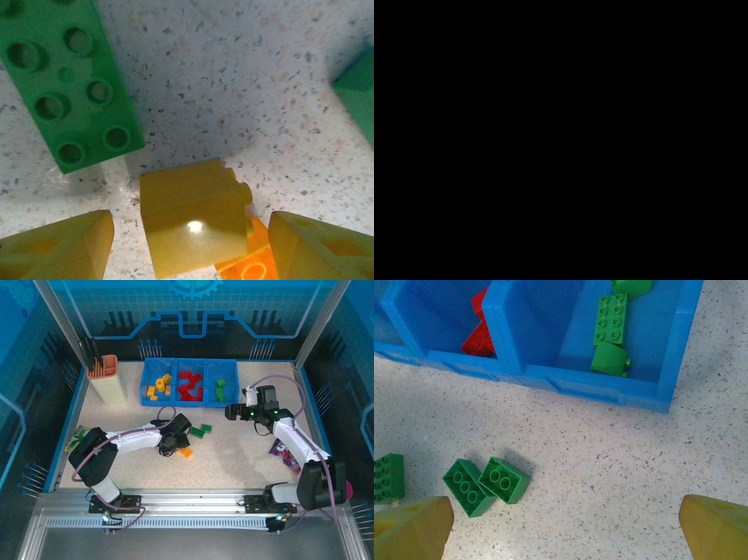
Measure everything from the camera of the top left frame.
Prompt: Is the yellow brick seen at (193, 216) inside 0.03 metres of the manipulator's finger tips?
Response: yes

